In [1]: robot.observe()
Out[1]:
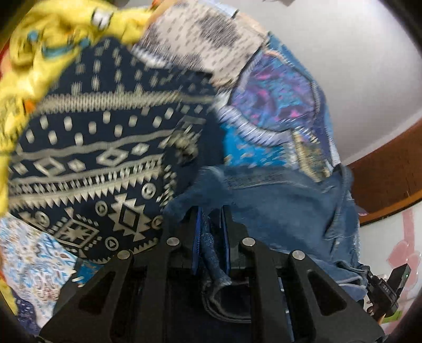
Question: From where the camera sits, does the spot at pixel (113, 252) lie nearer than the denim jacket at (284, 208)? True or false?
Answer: True.

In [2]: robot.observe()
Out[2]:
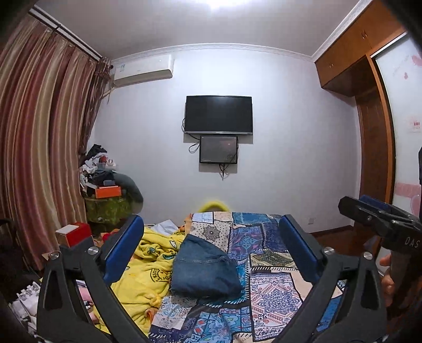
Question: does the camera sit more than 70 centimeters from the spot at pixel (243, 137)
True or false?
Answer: True.

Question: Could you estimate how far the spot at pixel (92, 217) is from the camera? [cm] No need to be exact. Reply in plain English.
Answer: From the viewpoint of this photo, the spot at pixel (92, 217) is 134 centimeters away.

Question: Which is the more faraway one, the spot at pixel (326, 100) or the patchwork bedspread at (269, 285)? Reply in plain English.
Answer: Of the spot at pixel (326, 100) and the patchwork bedspread at (269, 285), the more remote from the camera is the spot at pixel (326, 100).

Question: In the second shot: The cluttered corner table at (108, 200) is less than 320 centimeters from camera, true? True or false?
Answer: True.

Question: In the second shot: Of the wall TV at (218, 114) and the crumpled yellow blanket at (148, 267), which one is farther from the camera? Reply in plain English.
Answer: For the crumpled yellow blanket at (148, 267) versus the wall TV at (218, 114), the deeper object is the wall TV.

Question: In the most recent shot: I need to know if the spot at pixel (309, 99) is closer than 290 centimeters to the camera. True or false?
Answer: True.

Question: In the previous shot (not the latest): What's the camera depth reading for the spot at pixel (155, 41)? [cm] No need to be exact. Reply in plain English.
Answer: Measured from the camera, the spot at pixel (155, 41) is 21 centimeters away.

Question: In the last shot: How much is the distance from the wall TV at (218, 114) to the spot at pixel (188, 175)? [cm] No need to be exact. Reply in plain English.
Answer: The distance of the wall TV at (218, 114) from the spot at pixel (188, 175) is about 74 centimeters.

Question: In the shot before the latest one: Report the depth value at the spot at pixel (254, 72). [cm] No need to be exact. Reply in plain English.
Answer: From the lens, the spot at pixel (254, 72) is about 33 centimeters away.

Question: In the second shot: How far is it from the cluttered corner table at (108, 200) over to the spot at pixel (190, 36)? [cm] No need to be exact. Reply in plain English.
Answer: The vector from the cluttered corner table at (108, 200) to the spot at pixel (190, 36) has a length of 212 centimeters.

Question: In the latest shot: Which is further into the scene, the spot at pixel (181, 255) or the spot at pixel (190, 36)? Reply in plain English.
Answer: Between the spot at pixel (181, 255) and the spot at pixel (190, 36), the one lying at greater depth is the spot at pixel (190, 36).

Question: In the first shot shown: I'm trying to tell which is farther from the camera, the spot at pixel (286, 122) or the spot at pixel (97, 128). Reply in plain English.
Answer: Given the spot at pixel (286, 122) and the spot at pixel (97, 128), the farther one from the lens is the spot at pixel (286, 122).

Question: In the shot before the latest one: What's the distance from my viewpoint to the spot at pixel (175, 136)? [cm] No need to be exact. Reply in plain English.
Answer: The picture puts the spot at pixel (175, 136) at a depth of 14 centimeters.

